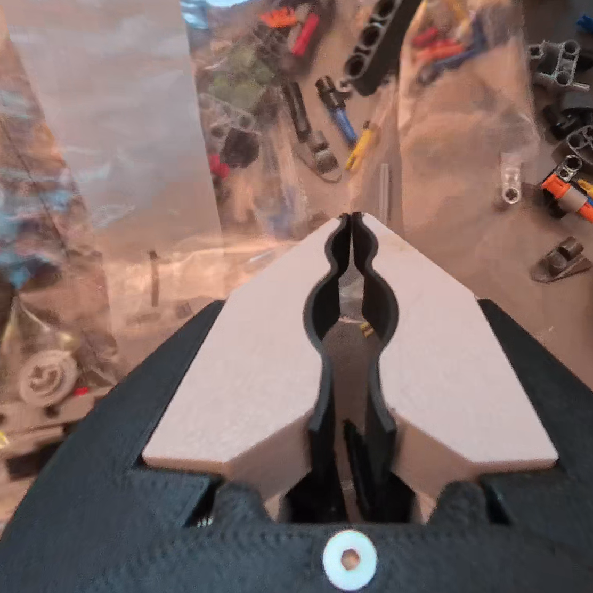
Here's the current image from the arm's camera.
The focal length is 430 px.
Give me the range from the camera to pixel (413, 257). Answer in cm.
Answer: 10.6 centimeters from the camera.
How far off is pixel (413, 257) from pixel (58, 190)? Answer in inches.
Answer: Best guess: 5.2 inches.
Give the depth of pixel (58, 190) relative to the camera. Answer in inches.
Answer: The camera is 6.5 inches from pixel (58, 190).
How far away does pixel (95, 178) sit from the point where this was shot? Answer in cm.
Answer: It's roughly 15.5 centimeters from the lens.
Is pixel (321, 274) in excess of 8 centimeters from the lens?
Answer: yep
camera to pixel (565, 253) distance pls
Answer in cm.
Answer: Approximately 15.7 centimeters.
